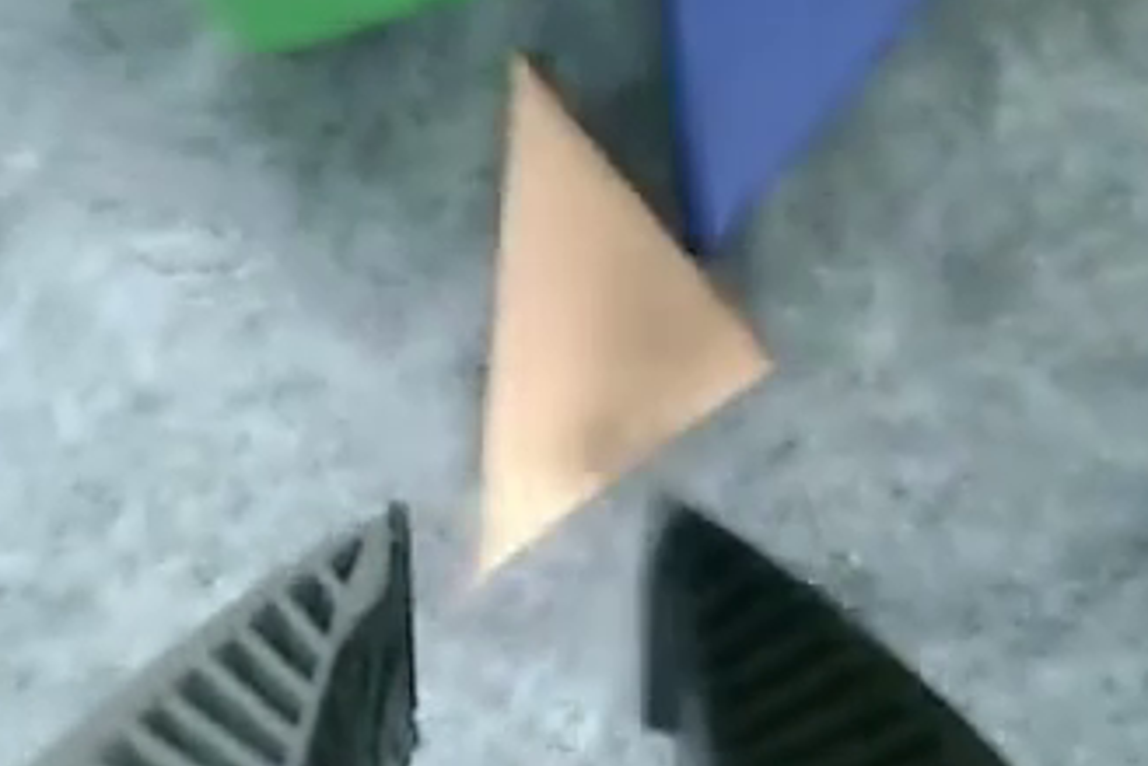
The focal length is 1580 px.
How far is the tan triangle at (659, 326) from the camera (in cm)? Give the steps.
Real size ≈ 2.4 cm
Edge pixels: (494, 314), (752, 333)
Size in pixels = √((752 - 494)² + (333 - 314)²) = 259 px
Distance = focal length · real size / size in pixels = 1580 · 2.4 / 259 = 14.6 cm
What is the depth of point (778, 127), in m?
0.133
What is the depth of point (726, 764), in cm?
10.0
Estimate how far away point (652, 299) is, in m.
0.144
